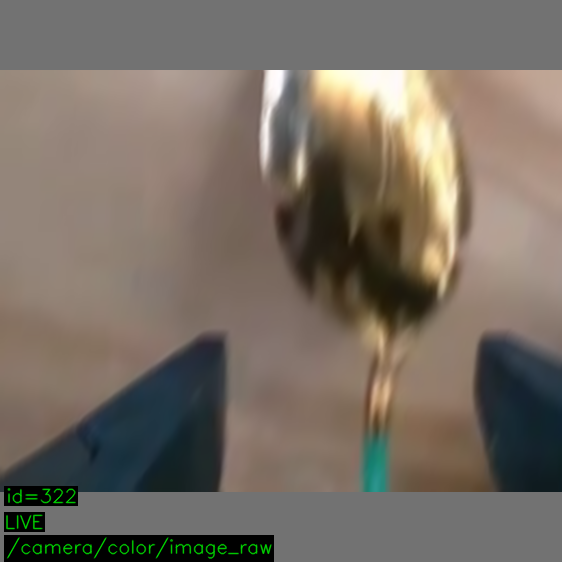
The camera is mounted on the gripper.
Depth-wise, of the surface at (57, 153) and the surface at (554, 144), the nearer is the surface at (57, 153).
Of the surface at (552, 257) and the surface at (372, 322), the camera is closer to the surface at (372, 322).
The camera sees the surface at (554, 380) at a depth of 3 inches.
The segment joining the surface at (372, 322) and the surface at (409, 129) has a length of 1 inch.
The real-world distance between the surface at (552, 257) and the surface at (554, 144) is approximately 1 inch.
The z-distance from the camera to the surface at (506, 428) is 4 inches.
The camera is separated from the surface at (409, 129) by 4 inches.
